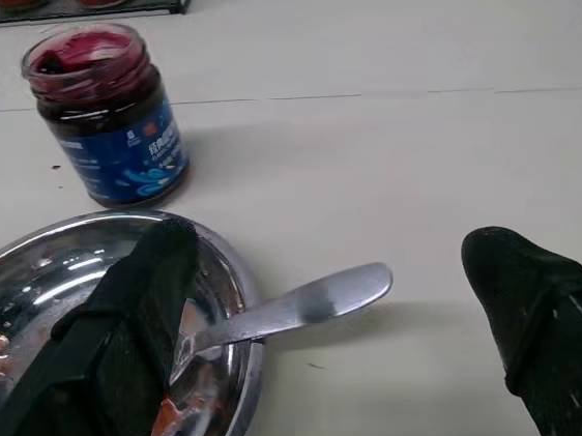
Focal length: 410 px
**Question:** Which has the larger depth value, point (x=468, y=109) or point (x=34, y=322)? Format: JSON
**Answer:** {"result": "point (x=468, y=109)"}

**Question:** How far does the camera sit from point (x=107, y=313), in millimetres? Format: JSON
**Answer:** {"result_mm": 65}

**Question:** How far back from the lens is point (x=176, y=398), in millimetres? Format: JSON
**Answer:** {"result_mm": 149}

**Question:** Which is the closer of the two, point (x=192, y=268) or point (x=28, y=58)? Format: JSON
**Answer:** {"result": "point (x=192, y=268)"}

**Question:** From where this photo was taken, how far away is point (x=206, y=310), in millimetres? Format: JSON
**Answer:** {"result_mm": 166}

